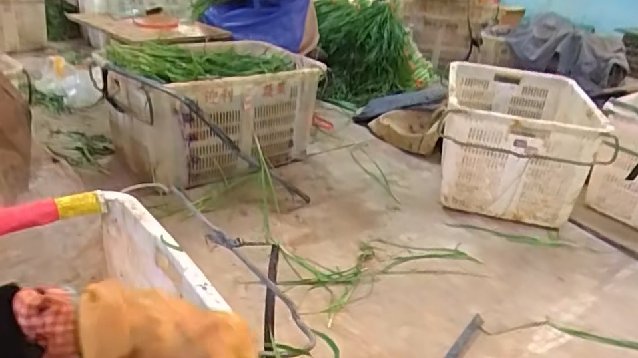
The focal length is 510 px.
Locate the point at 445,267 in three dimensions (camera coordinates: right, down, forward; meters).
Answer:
(0.341, 0.239, 1.371)

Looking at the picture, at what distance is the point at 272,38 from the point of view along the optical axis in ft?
6.500

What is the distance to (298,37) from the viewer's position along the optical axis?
203.8cm

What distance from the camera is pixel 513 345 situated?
3.756ft

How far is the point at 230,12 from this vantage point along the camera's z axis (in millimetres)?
2068

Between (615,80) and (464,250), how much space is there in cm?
150.8

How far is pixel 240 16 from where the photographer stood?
2.039 m

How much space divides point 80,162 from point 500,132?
142.3 centimetres

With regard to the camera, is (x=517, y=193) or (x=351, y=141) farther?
(x=351, y=141)

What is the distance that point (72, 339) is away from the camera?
292mm

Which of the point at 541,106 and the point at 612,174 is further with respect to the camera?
the point at 541,106

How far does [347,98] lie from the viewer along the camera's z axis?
2.426 metres

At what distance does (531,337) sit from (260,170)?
90.6 centimetres

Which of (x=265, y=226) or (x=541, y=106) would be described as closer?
(x=265, y=226)

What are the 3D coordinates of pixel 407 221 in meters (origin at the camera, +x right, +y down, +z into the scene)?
(0.269, 0.131, 1.553)

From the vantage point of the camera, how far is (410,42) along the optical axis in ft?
7.685

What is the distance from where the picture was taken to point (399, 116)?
2078mm

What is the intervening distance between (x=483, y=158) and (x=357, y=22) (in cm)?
106.7

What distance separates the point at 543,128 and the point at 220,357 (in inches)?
51.99

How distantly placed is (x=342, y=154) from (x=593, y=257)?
93.4 cm

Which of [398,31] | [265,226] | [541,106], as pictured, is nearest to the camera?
[265,226]

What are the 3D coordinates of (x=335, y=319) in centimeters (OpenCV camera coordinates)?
(3.7, 31.8, 115.1)

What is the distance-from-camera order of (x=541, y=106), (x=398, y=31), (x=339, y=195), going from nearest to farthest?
(x=339, y=195) < (x=541, y=106) < (x=398, y=31)
